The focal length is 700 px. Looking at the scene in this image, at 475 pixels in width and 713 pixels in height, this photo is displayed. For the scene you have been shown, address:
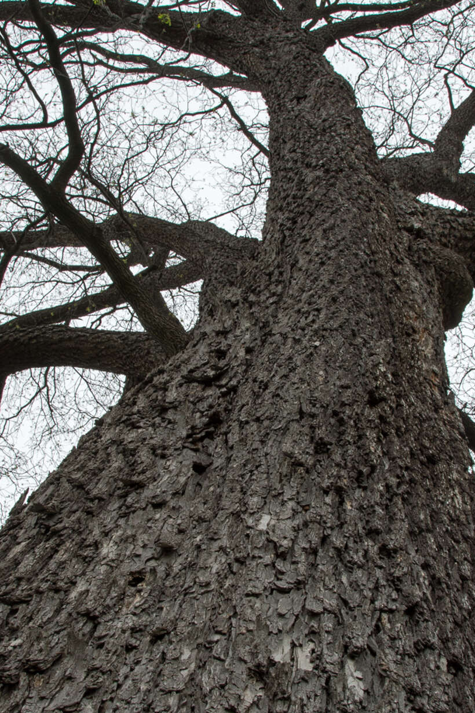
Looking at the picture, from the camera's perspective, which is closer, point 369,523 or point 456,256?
point 369,523

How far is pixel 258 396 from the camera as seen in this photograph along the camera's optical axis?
1901 mm

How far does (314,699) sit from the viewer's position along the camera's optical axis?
44.2 inches

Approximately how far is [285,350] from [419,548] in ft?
2.40

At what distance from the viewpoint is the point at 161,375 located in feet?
7.43

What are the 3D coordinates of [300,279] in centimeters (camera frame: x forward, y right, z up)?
(239, 21, 25)

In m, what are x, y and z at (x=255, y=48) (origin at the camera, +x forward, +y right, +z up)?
(4.55, 0.12, 1.86)

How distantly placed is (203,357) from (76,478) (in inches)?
23.1

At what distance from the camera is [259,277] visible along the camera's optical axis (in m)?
2.61

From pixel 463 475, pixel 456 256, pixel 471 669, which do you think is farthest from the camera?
pixel 456 256

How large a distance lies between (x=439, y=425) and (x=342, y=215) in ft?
3.23

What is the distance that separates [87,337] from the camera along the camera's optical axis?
327 centimetres

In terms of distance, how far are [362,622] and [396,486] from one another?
1.47ft

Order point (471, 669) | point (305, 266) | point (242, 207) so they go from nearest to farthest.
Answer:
point (471, 669) → point (305, 266) → point (242, 207)

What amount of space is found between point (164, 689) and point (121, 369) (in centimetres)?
221

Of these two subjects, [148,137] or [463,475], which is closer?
[463,475]

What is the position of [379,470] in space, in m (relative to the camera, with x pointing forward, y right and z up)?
(1.68, 0.34, -0.28)

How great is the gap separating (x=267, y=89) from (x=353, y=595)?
11.3 ft

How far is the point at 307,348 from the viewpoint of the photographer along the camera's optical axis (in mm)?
2030

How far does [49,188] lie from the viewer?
9.60 feet

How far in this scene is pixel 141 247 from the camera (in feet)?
11.6

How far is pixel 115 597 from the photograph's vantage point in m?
1.37
